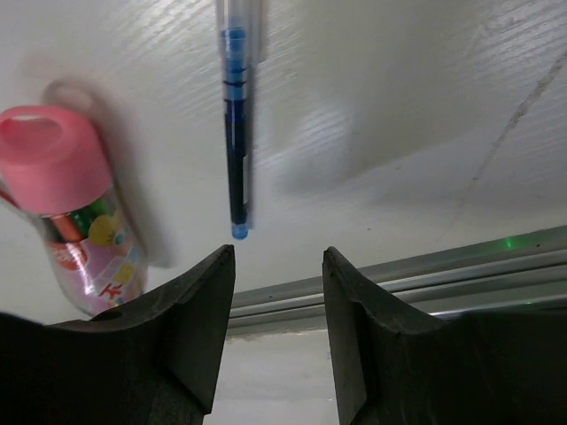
In this photo, of the spot at x=384, y=270 and the spot at x=231, y=193, the more distant one is the spot at x=384, y=270.
In this photo, of the spot at x=508, y=81 and the spot at x=170, y=411, the more distant one is the spot at x=508, y=81.
Along the camera's viewing axis, the spot at x=375, y=227 is 7.1 in out.
Relative to the camera, the spot at x=159, y=137 sits at a depth of 6.5 in.
From the viewpoint of this photo, the spot at x=267, y=195 is 7.0 in away.
The Euclidean distance from the spot at x=384, y=270 to the spot at x=170, y=411 measures 5.9 in.
